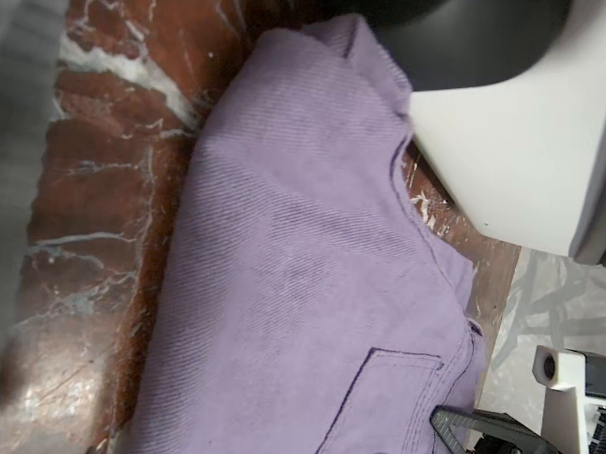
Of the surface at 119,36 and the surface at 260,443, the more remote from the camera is the surface at 260,443.
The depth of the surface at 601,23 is 11.4 cm.
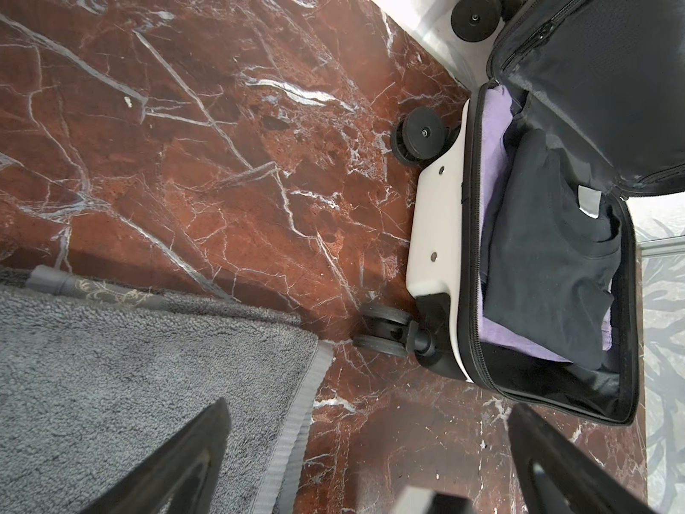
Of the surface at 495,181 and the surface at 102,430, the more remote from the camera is the surface at 495,181.
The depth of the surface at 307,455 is 28.0 cm.
